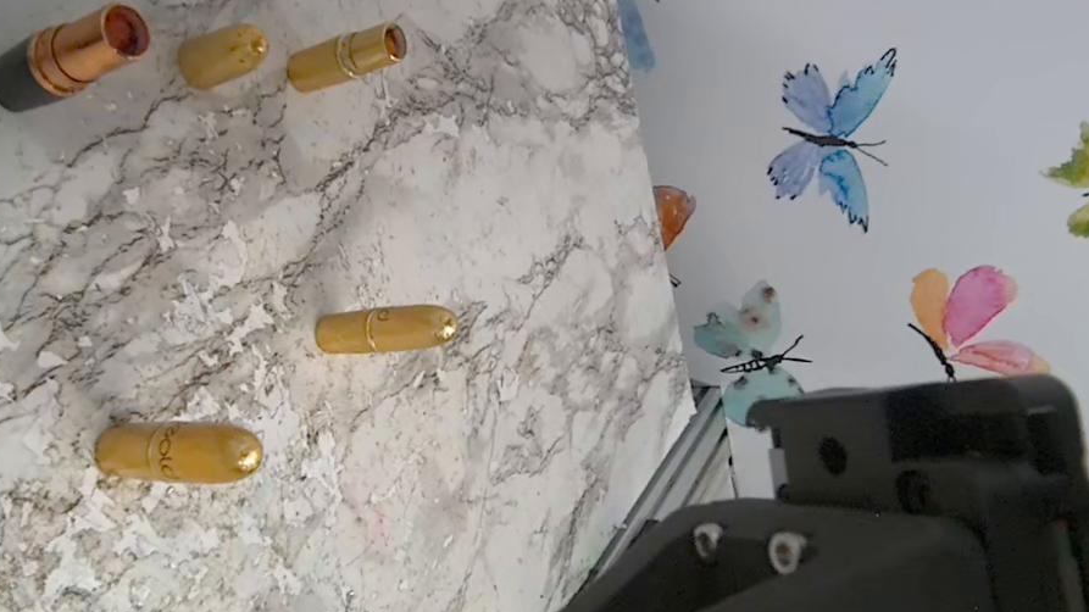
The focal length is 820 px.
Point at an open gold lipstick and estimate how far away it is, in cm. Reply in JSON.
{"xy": [345, 53], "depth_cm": 35.8}
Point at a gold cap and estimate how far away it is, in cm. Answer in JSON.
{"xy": [222, 53], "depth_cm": 31.9}
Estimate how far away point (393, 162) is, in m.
0.438
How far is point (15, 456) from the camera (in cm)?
26.7
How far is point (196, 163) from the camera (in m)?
0.333
